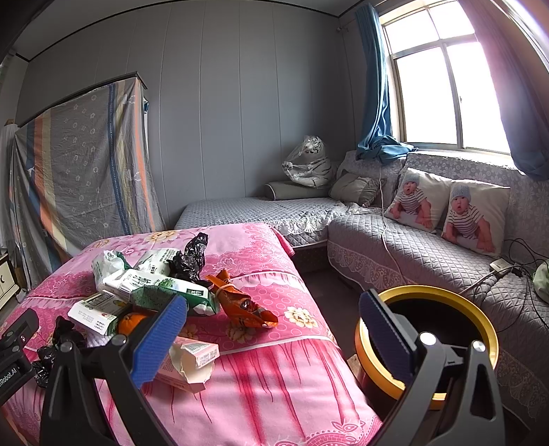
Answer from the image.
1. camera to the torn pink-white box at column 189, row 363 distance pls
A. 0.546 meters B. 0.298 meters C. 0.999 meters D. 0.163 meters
D
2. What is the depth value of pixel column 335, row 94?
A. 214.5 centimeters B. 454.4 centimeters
A
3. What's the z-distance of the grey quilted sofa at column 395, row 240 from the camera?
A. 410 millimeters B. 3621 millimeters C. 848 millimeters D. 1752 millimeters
C
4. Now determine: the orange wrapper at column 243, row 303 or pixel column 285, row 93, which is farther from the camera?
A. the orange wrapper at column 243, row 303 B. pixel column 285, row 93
B
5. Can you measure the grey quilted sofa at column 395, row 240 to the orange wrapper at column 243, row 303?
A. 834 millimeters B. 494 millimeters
A
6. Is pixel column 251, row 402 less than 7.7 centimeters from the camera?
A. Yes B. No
B
